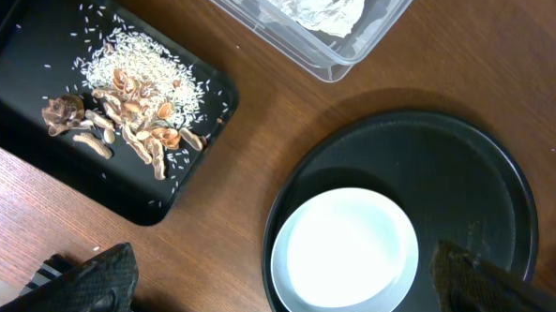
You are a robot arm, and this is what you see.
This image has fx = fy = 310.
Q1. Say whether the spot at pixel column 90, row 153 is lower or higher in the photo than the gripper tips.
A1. higher

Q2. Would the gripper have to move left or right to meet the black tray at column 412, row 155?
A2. right

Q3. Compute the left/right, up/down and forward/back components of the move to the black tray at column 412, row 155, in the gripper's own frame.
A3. right 6.3 inches, down 4.1 inches and forward 10.9 inches

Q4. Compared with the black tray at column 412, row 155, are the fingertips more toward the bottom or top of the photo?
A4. bottom

